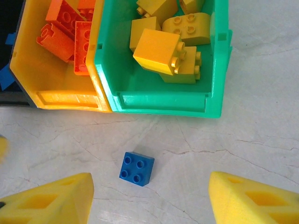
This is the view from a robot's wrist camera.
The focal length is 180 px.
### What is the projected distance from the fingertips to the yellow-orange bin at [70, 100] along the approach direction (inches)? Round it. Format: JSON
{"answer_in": 6}

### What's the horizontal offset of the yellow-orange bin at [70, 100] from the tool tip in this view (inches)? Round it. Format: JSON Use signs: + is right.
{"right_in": -4}

